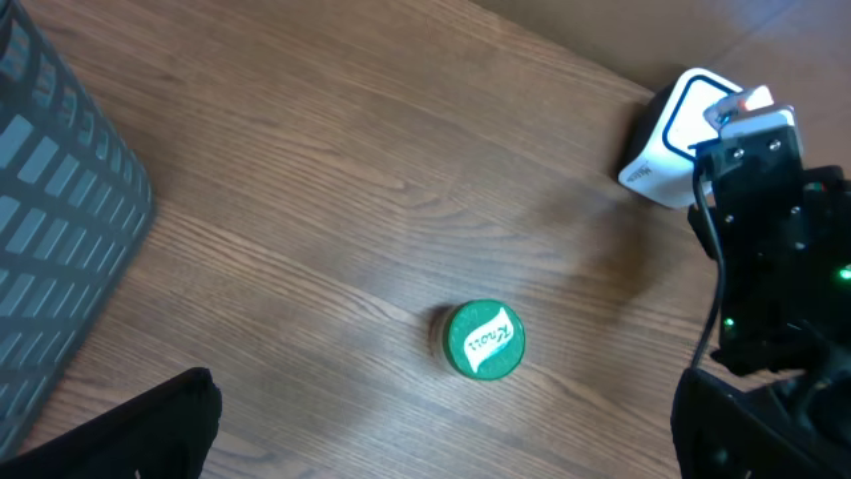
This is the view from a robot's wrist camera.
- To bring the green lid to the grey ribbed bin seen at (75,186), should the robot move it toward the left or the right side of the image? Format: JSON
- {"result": "left"}
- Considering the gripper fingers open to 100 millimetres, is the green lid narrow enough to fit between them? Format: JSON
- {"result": true}
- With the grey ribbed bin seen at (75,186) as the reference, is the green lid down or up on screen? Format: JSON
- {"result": "down"}
